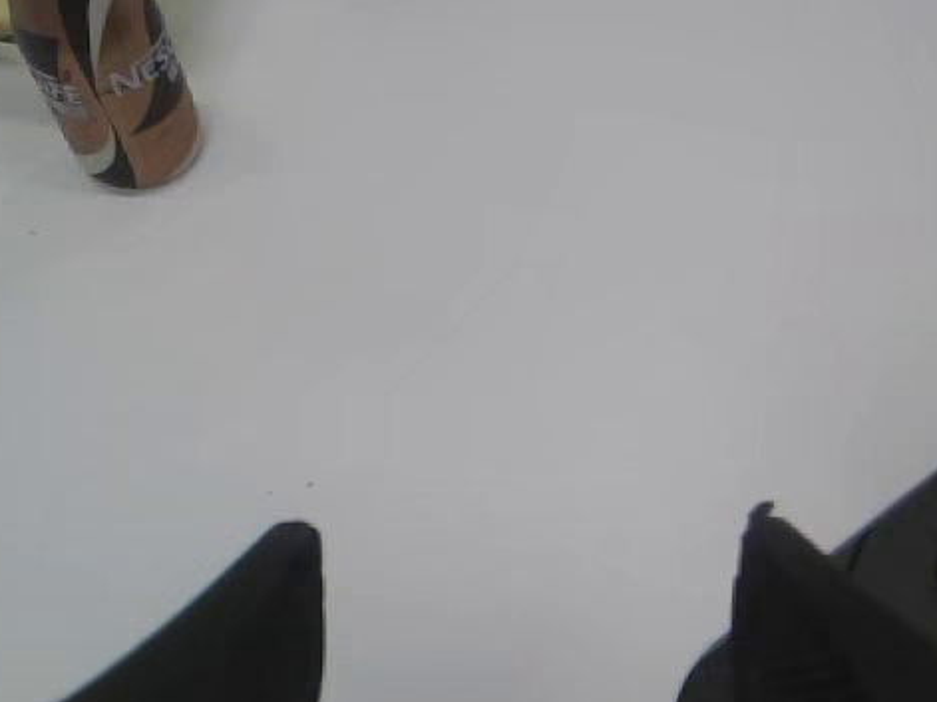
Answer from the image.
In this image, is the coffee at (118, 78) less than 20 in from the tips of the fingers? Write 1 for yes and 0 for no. 1
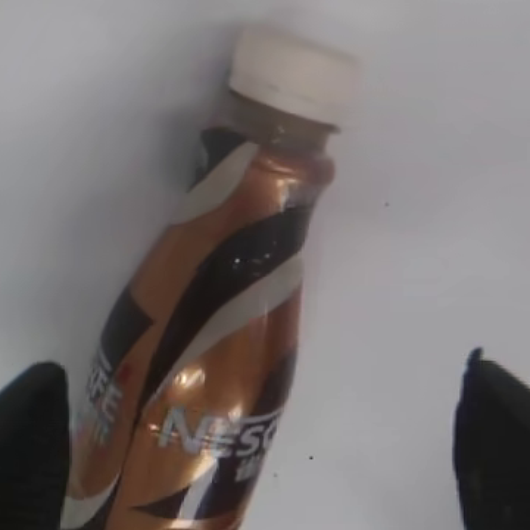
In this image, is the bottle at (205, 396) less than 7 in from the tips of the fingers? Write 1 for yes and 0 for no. 1
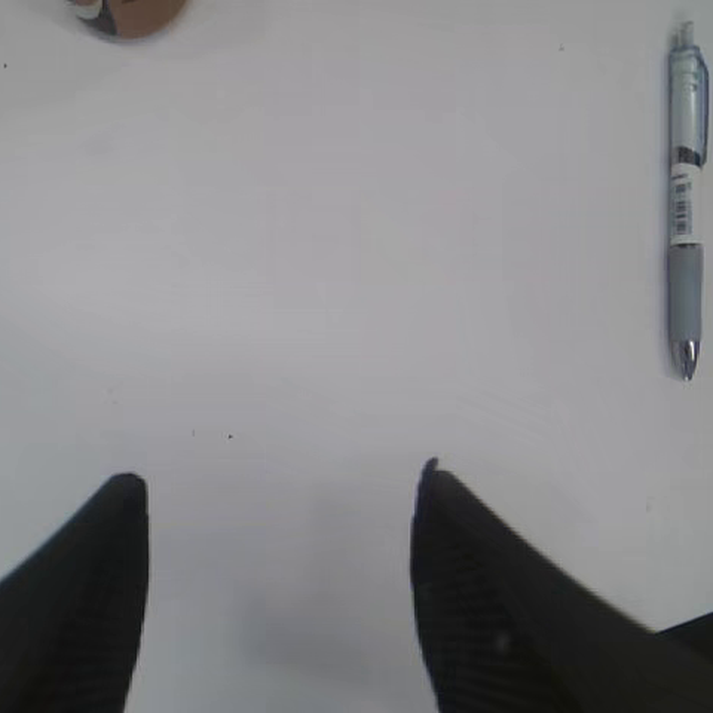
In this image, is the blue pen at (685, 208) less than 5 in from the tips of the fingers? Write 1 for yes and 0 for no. 0
